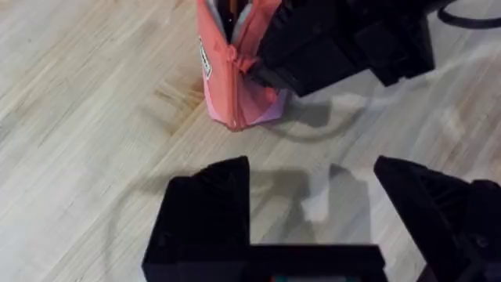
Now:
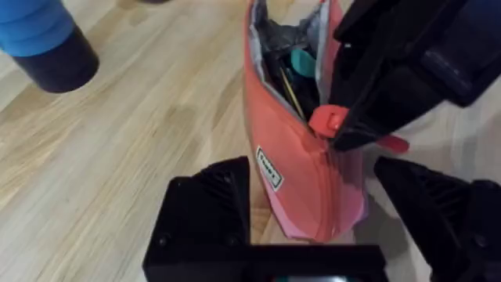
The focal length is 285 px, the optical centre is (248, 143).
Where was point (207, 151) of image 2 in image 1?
[164, 29]
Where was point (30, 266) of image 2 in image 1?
out of view
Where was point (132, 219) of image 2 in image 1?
[86, 72]
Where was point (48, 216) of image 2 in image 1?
[12, 51]
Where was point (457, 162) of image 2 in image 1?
[376, 96]
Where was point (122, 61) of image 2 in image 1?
out of view
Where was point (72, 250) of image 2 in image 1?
[31, 84]
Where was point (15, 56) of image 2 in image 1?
out of view
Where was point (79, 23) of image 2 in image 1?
out of view
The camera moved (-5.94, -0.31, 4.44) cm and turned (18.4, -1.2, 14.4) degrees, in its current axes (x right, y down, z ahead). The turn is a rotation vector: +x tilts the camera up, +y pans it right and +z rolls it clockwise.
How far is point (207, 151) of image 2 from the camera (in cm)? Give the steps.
Same point in image 1: (164, 29)
Lens distortion: small
Corrected for the turn = (164, 29) rotated by (-18.4, 1.2, -14.4) degrees = (162, 147)
Parallax in x = 162 − 207 = -45 px
Pixels from centre = 162 − 248 = -86 px
Depth = (focal length × move right − pixels from centre × move ahead) ÷ parallax = (285 × (-5.94) − (-86) × 4.44) ÷ (-45) = (-1692.9 − (-381.84)) ÷ (-45) = -1311.06 ÷ (-45) = 29.1 cm
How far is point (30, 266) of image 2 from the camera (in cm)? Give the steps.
Same point in image 1: out of view, so can't triangulate
Depth by eye ≈ 23.9 cm
